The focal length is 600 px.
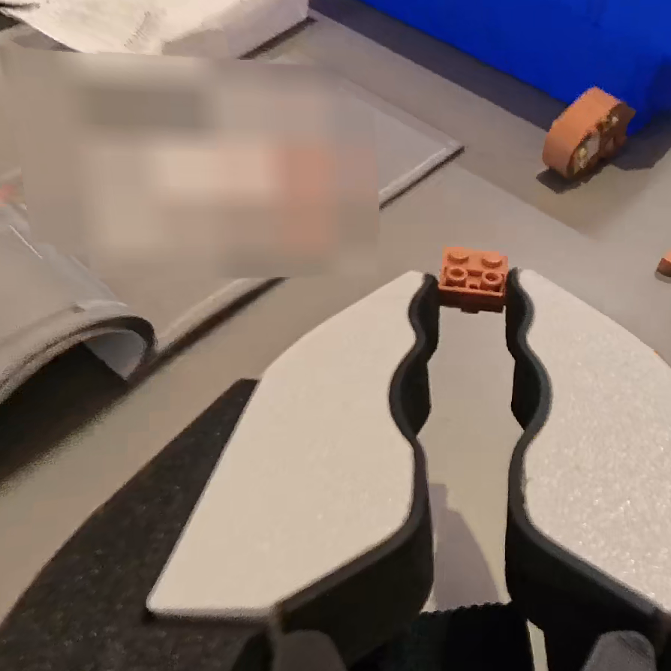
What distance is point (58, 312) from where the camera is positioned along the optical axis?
0.211 m

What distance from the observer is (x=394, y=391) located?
92mm

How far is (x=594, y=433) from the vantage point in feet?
0.256

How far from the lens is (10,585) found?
0.201 m

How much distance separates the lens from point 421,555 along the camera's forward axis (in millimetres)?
73

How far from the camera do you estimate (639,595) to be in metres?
0.058

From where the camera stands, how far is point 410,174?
0.973ft

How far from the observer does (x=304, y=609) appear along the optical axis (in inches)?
2.59
